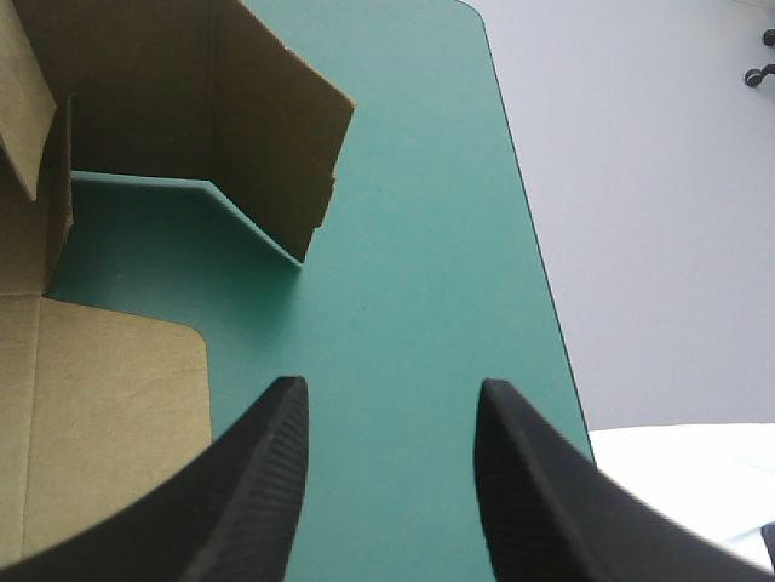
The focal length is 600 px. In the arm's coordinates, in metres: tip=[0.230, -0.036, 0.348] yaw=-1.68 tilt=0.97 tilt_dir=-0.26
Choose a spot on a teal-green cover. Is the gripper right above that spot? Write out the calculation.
Teal-green cover: at (418, 297)
Spot straight below the gripper: (284, 570)
Offset right in the image ≈ 0.076 m
Offset up in the image ≈ 0.177 m
Image right, in the arm's axes = (cos(yaw), sin(yaw)) = (cos(-1.68), sin(-1.68)) = (-0.109, -0.994)
Image up, in the arm's axes = (-sin(yaw), cos(yaw)) = (0.994, -0.109)
Move = offset right × image right + offset up × image up = 0.076 × (-0.109, -0.994) + 0.177 × (0.994, -0.109) = (0.168, -0.095) m
New position = tip + move = (0.230, -0.036) + (0.168, -0.095) = (0.398, -0.131) m
Distance to move = √(0.168² + (-0.095)²) = 0.193 m
Lined up (within 0.02 m)? 0.193 ≥ 0.02, so no
